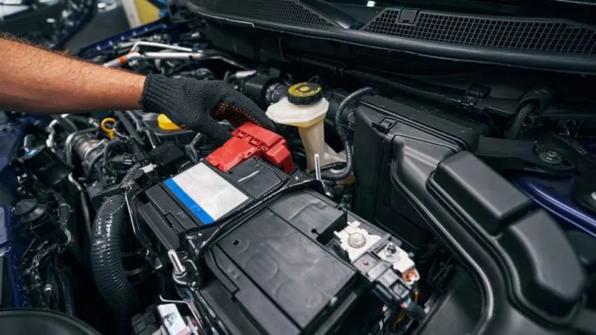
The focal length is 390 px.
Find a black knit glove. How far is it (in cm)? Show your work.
Position in the image: (200, 104)
Endpoints: (144, 91), (271, 122)
Span in the image = sqrt((271 - 144)^2 + (122 - 91)^2) = 131 px
Real span ≈ 20.2 cm
Distance = focal length * real span / span in the image = 390 * 20.2 / 131 = 60.1 cm
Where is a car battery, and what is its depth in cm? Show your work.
Position in the image: (204, 197)
Endpoints: (143, 220), (277, 169)
Span in the image = sqrt((277 - 143)^2 + (220 - 169)^2) = 143 px
Real span ≈ 16.0 cm
Distance = focal length * real span / span in the image = 390 * 16.0 / 143 = 43.6 cm
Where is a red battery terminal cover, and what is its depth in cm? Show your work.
Position in the image: (251, 148)
Endpoints: (207, 156), (286, 147)
Span in the image = sqrt((286 - 207)^2 + (156 - 147)^2) = 80 px
Real span ≈ 10.0 cm
Distance = focal length * real span / span in the image = 390 * 10.0 / 80 = 48.8 cm
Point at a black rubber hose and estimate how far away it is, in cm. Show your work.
Position in the image: (344, 134)
Endpoints: (335, 179), (356, 90)
Span in the image = sqrt((356 - 335)^2 + (179 - 90)^2) = 91 px
Real span ≈ 12.2 cm
Distance = focal length * real span / span in the image = 390 * 12.2 / 91 = 52.3 cm
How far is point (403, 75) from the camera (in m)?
0.537
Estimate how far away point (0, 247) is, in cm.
43.4
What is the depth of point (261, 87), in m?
0.647
